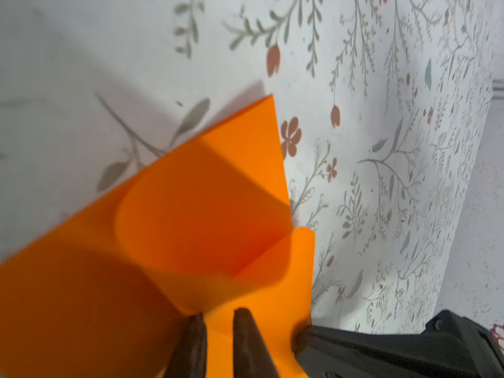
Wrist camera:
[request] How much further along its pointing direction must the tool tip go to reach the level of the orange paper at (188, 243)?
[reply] 0.5 cm.
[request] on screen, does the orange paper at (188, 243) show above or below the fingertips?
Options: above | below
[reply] above
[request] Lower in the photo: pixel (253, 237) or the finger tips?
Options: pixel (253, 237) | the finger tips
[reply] the finger tips
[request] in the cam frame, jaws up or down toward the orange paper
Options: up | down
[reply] up
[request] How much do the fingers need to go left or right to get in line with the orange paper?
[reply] Left by 0.9 cm.
